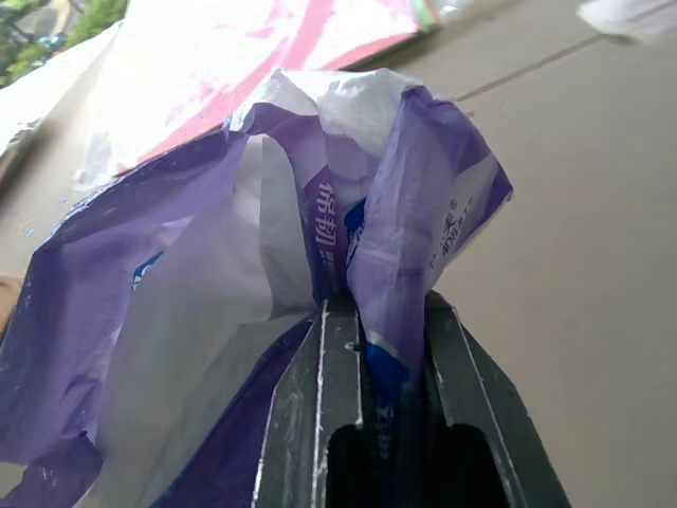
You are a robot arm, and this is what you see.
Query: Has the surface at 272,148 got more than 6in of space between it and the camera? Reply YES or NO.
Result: NO
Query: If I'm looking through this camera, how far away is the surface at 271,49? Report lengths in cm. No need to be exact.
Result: That's 36cm.
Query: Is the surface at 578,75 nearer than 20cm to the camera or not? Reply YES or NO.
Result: NO
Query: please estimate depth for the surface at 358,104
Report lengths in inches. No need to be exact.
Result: Roughly 4in.
